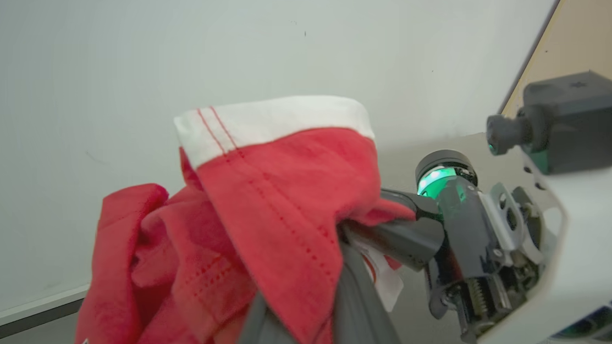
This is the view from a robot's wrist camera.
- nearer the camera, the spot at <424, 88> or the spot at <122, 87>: The spot at <122, 87>.
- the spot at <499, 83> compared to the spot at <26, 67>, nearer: The spot at <26, 67>.
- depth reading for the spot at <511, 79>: 123.3cm.
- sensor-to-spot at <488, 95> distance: 119.1cm.
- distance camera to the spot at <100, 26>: 38.0cm.
